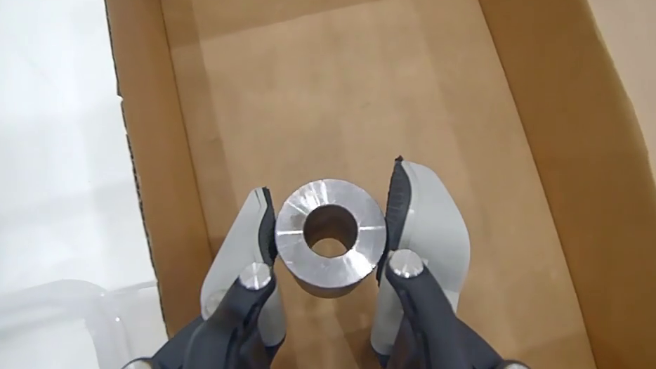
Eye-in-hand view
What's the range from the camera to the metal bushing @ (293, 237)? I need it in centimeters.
About 11.0 cm

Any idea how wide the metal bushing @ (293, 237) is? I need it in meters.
About 0.037 m

